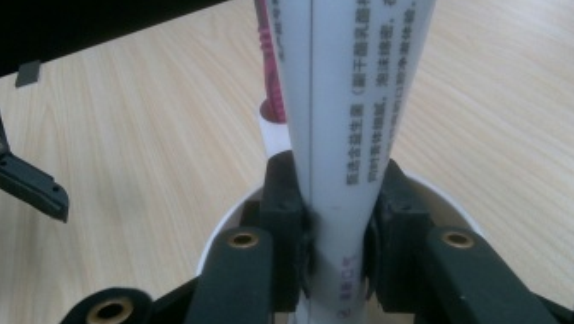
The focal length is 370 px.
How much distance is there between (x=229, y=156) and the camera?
265 millimetres

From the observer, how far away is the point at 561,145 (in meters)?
0.233

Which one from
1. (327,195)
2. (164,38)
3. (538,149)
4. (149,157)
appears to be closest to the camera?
(327,195)

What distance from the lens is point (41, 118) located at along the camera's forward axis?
324 millimetres

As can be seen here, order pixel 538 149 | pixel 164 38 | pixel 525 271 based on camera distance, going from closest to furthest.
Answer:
pixel 525 271 < pixel 538 149 < pixel 164 38

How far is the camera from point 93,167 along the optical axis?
0.274 meters

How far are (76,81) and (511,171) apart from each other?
0.376 m

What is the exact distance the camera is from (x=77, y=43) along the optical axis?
1.486 ft

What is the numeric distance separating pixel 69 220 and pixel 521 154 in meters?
0.294

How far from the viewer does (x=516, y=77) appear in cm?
28.2

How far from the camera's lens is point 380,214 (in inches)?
3.09

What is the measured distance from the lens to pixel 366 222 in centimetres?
8.1

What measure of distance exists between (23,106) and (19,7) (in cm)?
15.7

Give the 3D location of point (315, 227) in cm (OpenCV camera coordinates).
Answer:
(0.6, 1.4, 8.2)

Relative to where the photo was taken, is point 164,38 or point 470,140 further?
point 164,38

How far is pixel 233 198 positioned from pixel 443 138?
146mm

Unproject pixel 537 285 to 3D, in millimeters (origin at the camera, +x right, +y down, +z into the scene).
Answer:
(121, 60, 178)

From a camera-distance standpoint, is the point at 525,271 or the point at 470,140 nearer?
the point at 525,271

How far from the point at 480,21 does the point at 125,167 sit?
338mm

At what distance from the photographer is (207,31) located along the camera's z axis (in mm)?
392

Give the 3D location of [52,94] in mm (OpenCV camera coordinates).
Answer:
(-219, -63, 347)

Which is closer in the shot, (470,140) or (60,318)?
(60,318)

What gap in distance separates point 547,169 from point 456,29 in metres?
0.172
